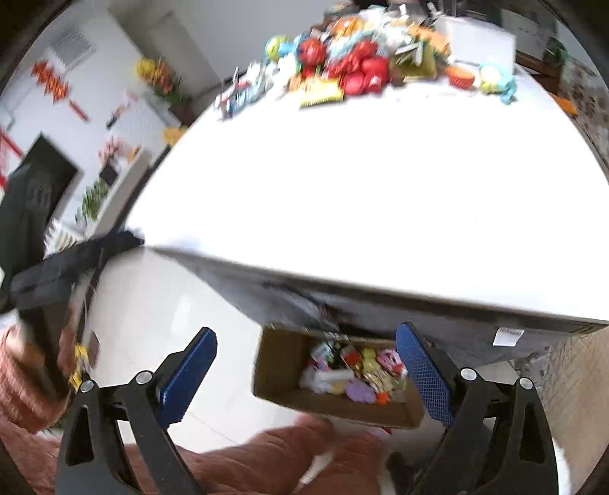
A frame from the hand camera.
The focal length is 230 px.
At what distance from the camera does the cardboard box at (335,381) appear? ~70 cm.
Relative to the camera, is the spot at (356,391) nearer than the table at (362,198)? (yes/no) No.
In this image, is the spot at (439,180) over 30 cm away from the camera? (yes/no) No.
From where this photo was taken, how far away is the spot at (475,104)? ~20 cm.
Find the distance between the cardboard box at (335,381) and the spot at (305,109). ~74 cm.
